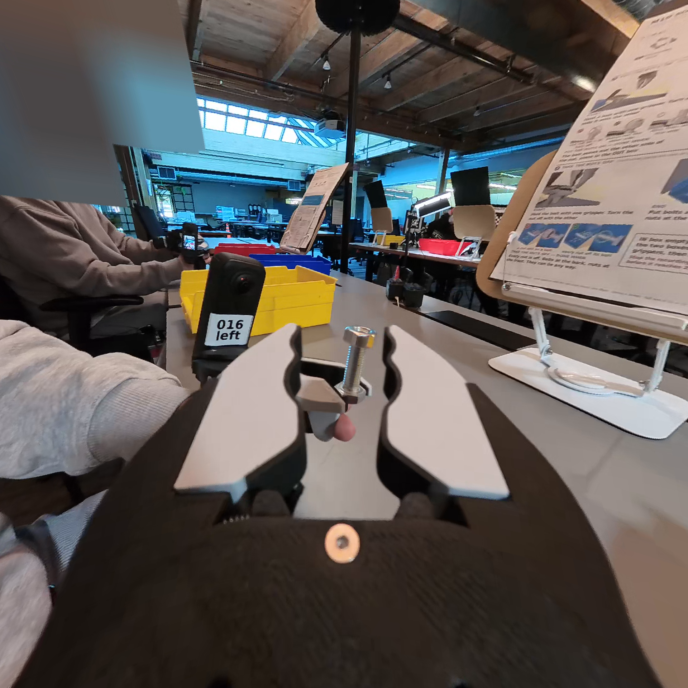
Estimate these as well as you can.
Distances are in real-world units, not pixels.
How far is the point at (210,412) located from the point at (438,56)? A rough figure will do. Reply in plain English. Answer: The point at (438,56) lies at a distance from the point at (210,412) of about 658 cm.
How far off is the point at (0,306) from whoever took this picture? A rough figure will do. Reply in plain English. Answer: The image puts the point at (0,306) at a depth of 77 cm.
What is the distance between the camera and the point at (251,480)? A rough figure will do. Reply in plain English. Answer: The camera depth at the point at (251,480) is 6 cm.
Determine whether the point at (438,56) is located at a distance greater than 320 cm from the camera. Answer yes or no. Answer: yes
Estimate the true distance between the point at (0,306) and the point at (2,660). A rough figure will do. Reply in plain English. Answer: distance from the point at (0,306) to the point at (2,660) is roughly 97 cm
How far from the camera would you say the point at (191,237) is? A rough figure will do. Reply in plain English. Answer: From the lens, the point at (191,237) is about 97 cm away.
Quick one: depth of the point at (2,660)? A rough figure will do. Reply in plain English. Answer: From where the picture was taken, the point at (2,660) is about 17 cm away.
distance the point at (509,305) and the point at (251,480)
A rough figure will do. Reply in plain English. Answer: As the crow flies, the point at (509,305) to the point at (251,480) is 250 cm.
